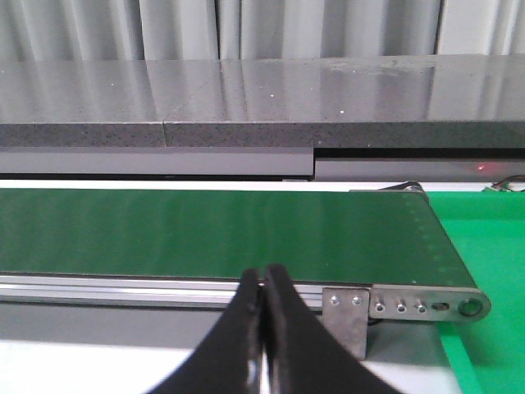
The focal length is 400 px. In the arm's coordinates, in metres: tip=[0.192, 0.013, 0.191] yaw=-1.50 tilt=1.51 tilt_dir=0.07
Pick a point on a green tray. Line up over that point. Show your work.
Green tray: at (484, 247)
Going straight down, the gripper lands: below the picture
Error right in the picture: about 0.235 m
Error up in the picture: about 0.283 m
Picture right, in the arm's axes = (cos(yaw), sin(yaw)) = (cos(-1.50), sin(-1.50)) = (0.071, -0.997)
Picture up, in the arm's axes = (-sin(yaw), cos(yaw)) = (0.997, 0.071)
Move = error right * picture right + error up * picture up = 0.235 * (0.071, -0.997) + 0.283 * (0.997, 0.071) = (0.299, -0.214) m
Goal = tip + move = (0.192, 0.013) + (0.299, -0.214) = (0.491, -0.201) m
Distance to move = sqrt(0.299^2 + (-0.214)^2) = 0.368 m
Lined up before moving (within 0.02 m)? 0.368 >= 0.02, so no
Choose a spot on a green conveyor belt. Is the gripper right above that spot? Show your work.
Green conveyor belt: at (206, 231)
Going straight down, the gripper lands: below the picture
Error right in the picture: about -0.053 m
Error up in the picture: about 0.221 m
Picture right, in the arm's axes = (cos(yaw), sin(yaw)) = (cos(-1.50), sin(-1.50)) = (0.071, -0.997)
Picture up, in the arm's axes = (-sin(yaw), cos(yaw)) = (0.997, 0.071)
Move = error right * picture right + error up * picture up = -0.053 * (0.071, -0.997) + 0.221 * (0.997, 0.071) = (0.217, 0.069) m
Goal = tip + move = (0.192, 0.013) + (0.217, 0.069) = (0.409, 0.082) m
Distance to move = sqrt(0.217^2 + 0.069^2) = 0.228 m
Lined up (within 0.02 m)? 0.228 >= 0.02, so no
